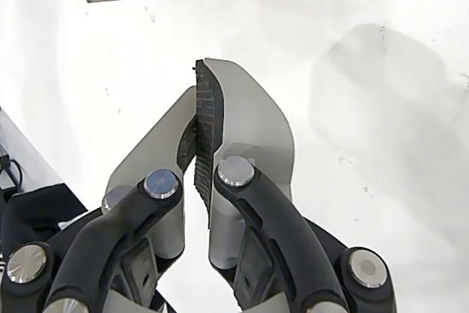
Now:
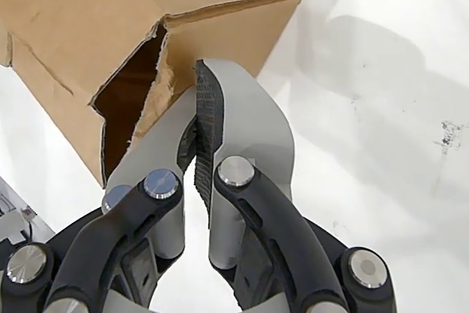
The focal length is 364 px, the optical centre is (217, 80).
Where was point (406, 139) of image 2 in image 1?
[432, 71]
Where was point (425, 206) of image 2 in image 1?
[440, 141]
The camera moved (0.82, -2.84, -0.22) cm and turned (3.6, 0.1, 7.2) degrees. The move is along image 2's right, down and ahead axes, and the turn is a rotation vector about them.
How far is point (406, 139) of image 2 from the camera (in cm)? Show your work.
Same point in image 1: (432, 71)
Lens distortion: too large to triangulate
Estimated depth ≈ 13.9 cm
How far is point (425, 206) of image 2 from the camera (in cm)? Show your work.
Same point in image 1: (440, 141)
Lens distortion: too large to triangulate
Estimated depth ≈ 14.1 cm
